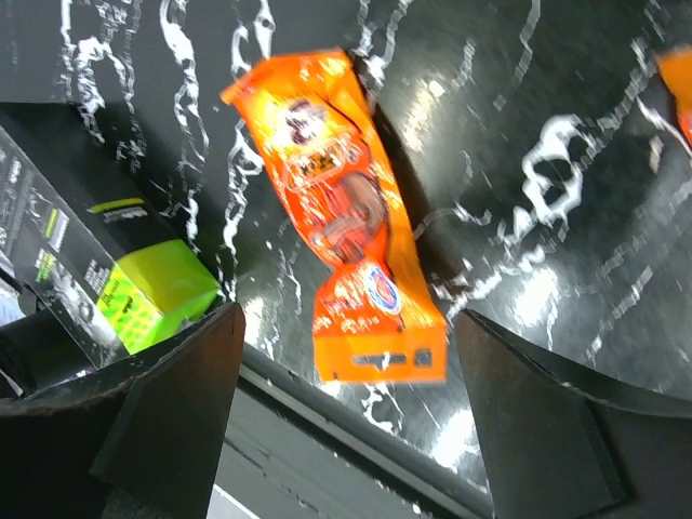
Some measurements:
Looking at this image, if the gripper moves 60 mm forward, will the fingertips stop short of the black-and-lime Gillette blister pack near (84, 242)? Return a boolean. True
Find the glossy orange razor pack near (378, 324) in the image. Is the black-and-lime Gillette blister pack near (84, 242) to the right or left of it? Left
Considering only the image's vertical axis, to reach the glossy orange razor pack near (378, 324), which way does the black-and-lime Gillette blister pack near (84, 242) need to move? Down
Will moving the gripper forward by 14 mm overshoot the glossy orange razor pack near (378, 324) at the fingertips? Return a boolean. False
